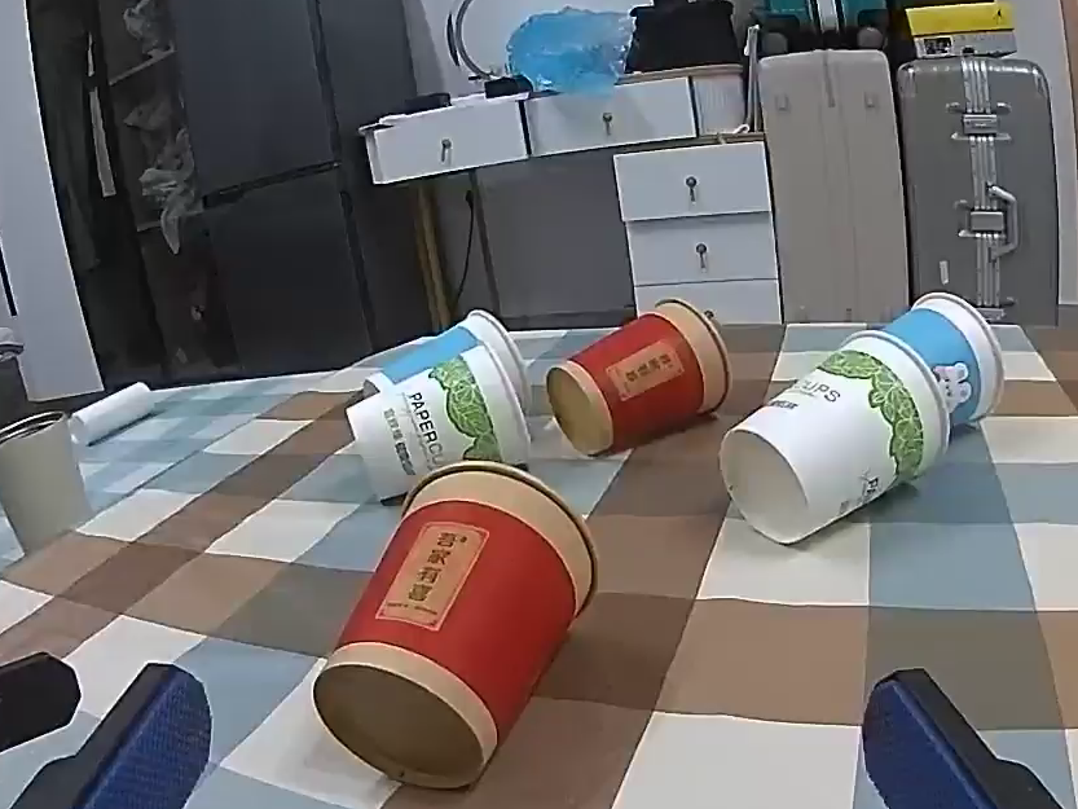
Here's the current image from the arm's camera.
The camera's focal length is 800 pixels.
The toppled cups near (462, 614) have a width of 59 mm.
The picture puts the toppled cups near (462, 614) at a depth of 215 mm.
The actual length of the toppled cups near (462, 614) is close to 103 mm.
